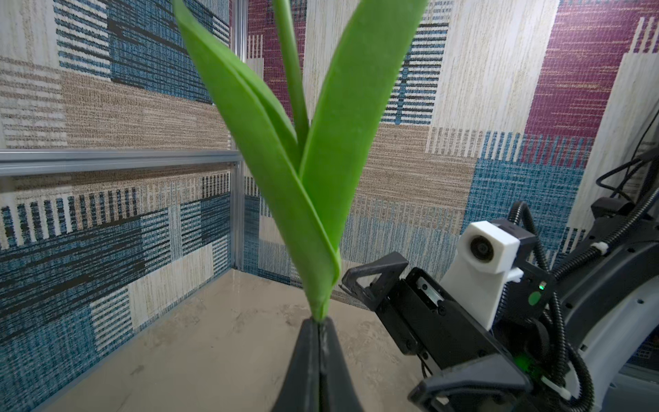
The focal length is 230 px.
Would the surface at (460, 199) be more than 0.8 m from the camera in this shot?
No.
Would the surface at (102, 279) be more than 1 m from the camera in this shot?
No.
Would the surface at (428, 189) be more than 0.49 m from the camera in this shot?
Yes.
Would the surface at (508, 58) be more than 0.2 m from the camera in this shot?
Yes.
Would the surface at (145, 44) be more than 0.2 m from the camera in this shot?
Yes.
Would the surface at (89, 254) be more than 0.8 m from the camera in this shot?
No.
